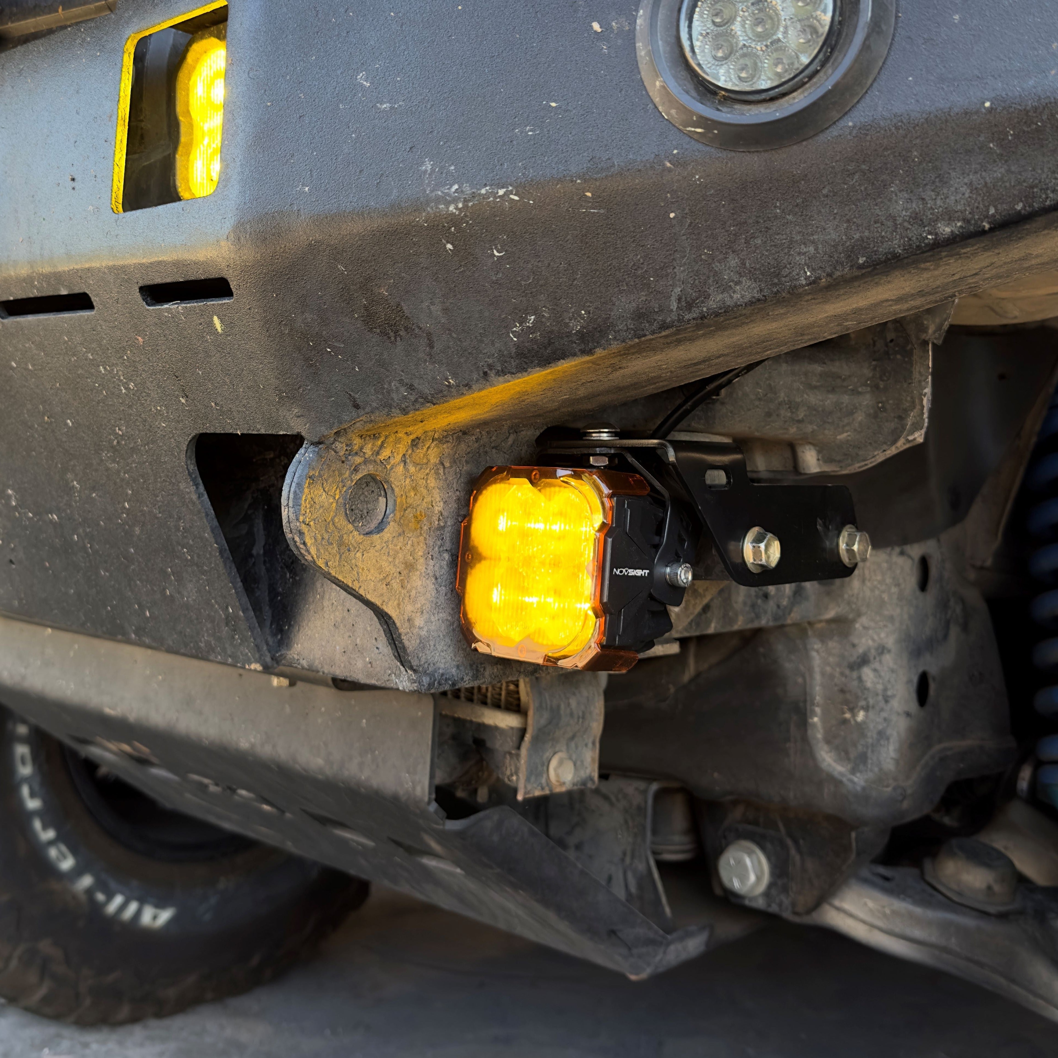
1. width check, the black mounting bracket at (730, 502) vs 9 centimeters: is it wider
No.
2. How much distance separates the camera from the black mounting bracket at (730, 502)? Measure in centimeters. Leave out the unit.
67.9
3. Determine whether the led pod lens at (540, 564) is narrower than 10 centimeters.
Yes.
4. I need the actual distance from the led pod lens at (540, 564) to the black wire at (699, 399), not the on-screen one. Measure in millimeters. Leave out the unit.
102
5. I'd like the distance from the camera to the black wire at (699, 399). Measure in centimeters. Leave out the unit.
67.2
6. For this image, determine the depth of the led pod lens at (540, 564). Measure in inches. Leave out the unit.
25.2
